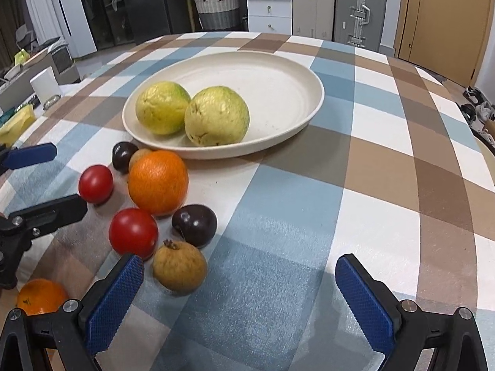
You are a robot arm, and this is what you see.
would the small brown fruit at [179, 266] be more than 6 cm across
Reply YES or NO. NO
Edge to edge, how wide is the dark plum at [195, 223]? 2.7 cm
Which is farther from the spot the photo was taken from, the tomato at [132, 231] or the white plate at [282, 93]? the white plate
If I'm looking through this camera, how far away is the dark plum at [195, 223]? 13.7 cm
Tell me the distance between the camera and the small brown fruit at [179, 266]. 11.5 cm
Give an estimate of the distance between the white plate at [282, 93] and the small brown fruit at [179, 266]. 21.8 cm
